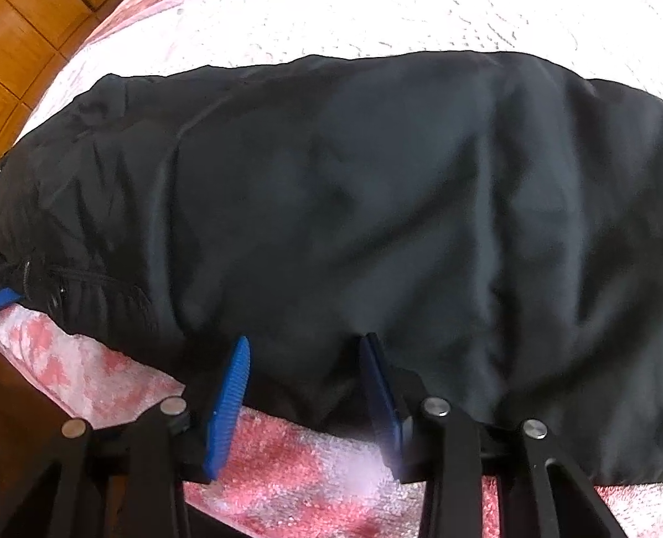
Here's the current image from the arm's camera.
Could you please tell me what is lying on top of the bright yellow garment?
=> The garment in view is black, not bright yellow.
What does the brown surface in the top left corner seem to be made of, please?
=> Wood, or wood-look tiles
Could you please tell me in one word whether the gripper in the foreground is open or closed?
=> Open
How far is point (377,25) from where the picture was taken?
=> Somewhere near 22.4 centimetres.
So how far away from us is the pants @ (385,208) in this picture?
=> 13.1 centimetres, roughly.
